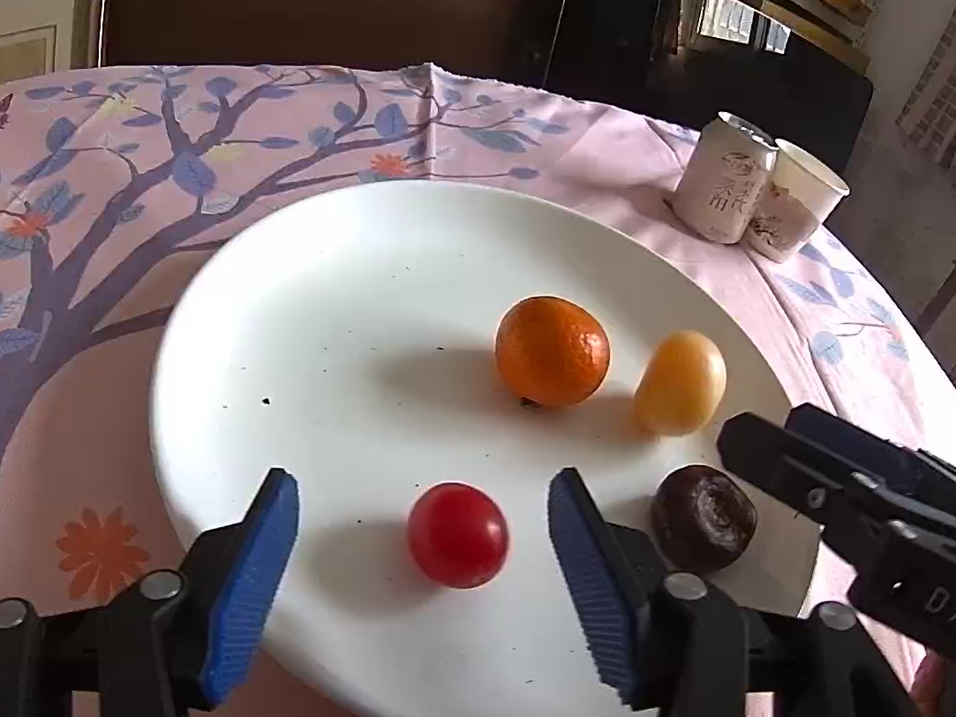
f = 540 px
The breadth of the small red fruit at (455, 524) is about 0.028 m.
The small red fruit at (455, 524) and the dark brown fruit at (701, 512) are 0.089 m apart.
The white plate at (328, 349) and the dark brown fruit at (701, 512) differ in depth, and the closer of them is the dark brown fruit.
